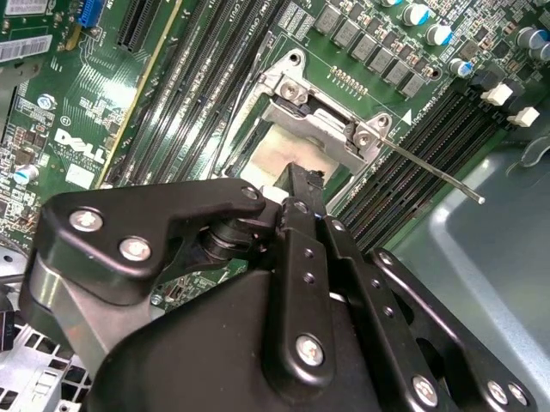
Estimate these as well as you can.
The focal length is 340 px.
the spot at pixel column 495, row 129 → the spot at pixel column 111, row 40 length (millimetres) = 195
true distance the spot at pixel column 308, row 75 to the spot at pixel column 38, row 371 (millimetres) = 257
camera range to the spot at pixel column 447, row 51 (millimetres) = 160
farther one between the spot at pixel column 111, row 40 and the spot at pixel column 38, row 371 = spot at pixel column 38, row 371
